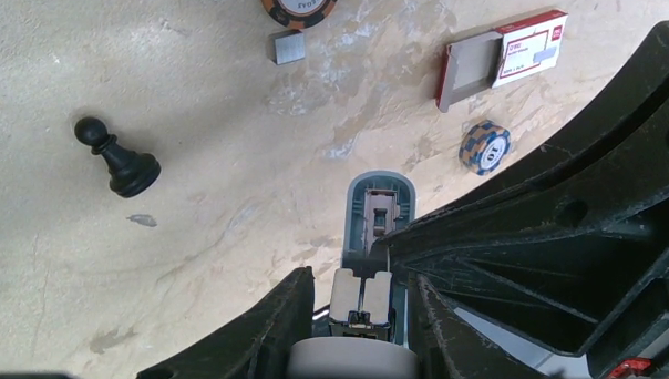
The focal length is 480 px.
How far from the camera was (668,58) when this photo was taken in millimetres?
109

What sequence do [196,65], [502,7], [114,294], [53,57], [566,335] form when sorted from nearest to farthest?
1. [566,335]
2. [53,57]
3. [196,65]
4. [114,294]
5. [502,7]

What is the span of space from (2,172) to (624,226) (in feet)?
0.69

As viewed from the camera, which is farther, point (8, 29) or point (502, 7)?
point (502, 7)

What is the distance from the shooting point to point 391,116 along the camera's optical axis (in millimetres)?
290

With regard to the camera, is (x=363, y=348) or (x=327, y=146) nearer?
(x=363, y=348)

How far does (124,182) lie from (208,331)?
0.14m

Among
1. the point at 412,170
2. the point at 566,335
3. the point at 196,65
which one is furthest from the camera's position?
the point at 412,170

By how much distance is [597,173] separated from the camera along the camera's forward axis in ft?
0.39

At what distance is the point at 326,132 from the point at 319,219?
0.211ft

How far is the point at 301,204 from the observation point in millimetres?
289

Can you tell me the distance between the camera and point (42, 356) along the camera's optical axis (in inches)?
9.64

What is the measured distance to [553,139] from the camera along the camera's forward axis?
5.57 inches

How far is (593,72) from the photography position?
407mm

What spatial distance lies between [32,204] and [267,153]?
10.2 cm

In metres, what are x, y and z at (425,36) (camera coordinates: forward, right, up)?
(0.269, 0.053, 0.087)

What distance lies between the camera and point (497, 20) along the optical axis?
0.974 feet

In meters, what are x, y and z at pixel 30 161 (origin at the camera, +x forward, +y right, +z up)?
(0.192, -0.114, 0.011)

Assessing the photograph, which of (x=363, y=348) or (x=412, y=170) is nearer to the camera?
(x=363, y=348)

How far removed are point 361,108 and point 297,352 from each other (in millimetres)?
193

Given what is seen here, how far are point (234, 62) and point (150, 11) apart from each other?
4.0 centimetres

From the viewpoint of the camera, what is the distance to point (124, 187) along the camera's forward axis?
19.9 cm

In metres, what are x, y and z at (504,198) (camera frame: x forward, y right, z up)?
(0.144, 0.053, -0.003)
